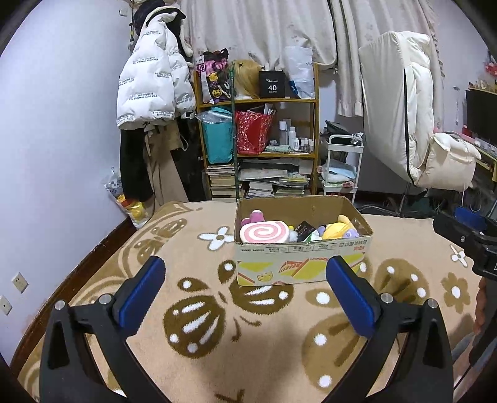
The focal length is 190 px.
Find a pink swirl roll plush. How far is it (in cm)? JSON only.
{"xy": [266, 231], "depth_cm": 30.0}
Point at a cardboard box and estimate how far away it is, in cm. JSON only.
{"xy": [295, 262], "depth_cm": 29.7}
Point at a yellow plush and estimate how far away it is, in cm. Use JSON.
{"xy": [334, 231], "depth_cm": 33.5}
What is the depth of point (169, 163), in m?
1.087
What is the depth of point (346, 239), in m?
0.272
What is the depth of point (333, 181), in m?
0.942
